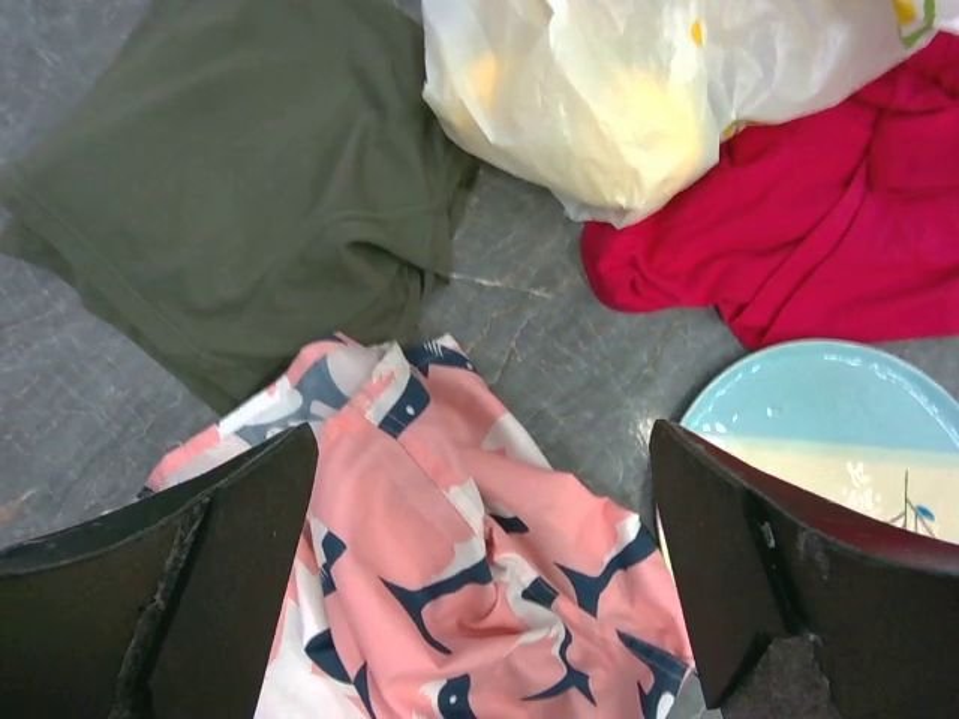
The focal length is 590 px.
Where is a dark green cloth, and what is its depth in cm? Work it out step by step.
Location: (247, 195)
Edges: (113, 65), (423, 295)
Apparent span = √((423 - 113)² + (295 - 65)²) = 386 px
Actual span ≈ 23.5 cm
Distance = focal length · actual span / apparent span = 590 · 23.5 / 386 = 35.9 cm
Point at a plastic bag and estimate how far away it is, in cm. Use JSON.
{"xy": [604, 101], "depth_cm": 28.6}
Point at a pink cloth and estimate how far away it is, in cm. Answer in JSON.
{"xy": [468, 584], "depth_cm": 28.5}
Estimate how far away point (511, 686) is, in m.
0.31
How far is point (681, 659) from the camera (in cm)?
30.5
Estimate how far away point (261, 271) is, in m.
0.32
